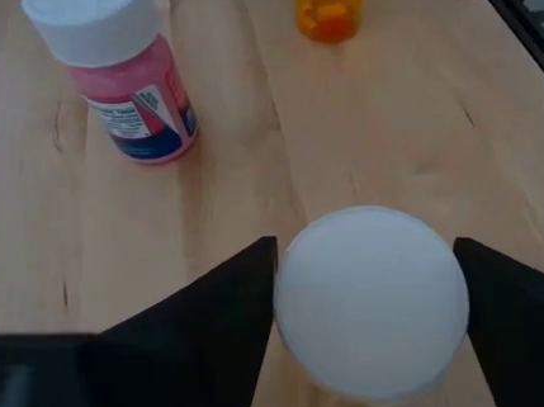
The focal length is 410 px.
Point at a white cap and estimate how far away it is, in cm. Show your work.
Pixel: (369, 297)
Edge pixels: (284, 257), (457, 350)
Size in pixels = sqrt((457 - 284)^2 + (350 - 257)^2) = 196 px
Actual size: about 4.3 cm
Depth = focal length * actual size / size in pixels = 410 * 4.3 / 196 = 9.0 cm
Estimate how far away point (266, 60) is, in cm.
23.0
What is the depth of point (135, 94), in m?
0.151
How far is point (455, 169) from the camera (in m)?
0.194
